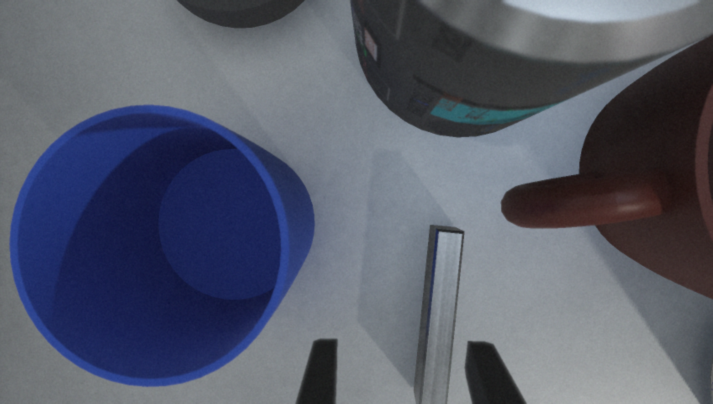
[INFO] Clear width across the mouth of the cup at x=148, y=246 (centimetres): 5.1
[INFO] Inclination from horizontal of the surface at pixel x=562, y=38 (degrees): 45
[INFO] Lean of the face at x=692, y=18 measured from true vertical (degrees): 45
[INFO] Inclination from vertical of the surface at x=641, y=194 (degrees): 79
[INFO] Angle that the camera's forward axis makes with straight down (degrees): 2
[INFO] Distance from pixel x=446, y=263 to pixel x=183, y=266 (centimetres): 8.0
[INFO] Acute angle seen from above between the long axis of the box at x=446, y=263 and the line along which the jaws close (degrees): 86
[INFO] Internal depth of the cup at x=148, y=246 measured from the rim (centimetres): 7.1
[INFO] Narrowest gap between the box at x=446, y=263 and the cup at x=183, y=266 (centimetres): 3.6
